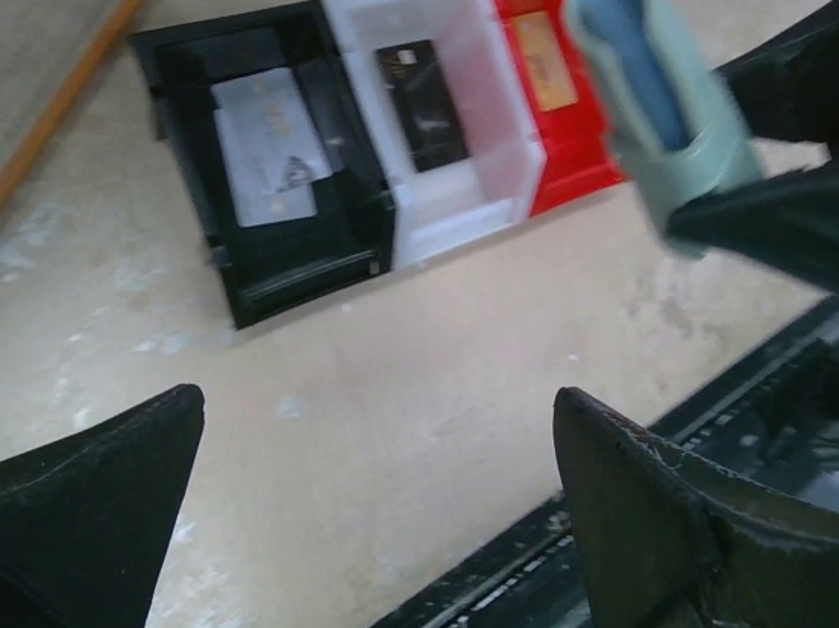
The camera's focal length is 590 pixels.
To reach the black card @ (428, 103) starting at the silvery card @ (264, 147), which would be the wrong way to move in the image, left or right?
left
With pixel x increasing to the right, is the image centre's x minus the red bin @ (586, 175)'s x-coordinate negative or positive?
negative
